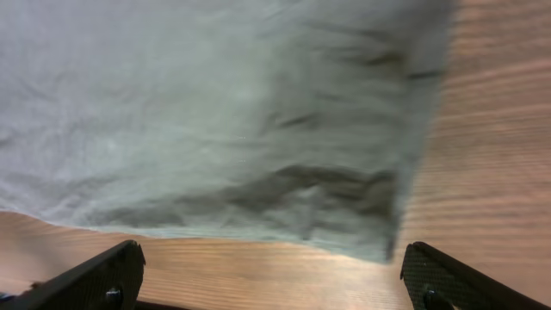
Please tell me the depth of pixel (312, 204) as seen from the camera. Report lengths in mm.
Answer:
219 mm.
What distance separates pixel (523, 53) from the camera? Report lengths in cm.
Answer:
13.5 cm.
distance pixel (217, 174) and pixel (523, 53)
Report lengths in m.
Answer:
0.206 m.
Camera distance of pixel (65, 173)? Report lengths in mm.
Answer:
296 mm.
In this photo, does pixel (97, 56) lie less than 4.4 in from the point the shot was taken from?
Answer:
No.
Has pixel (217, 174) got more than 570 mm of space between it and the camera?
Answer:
No.
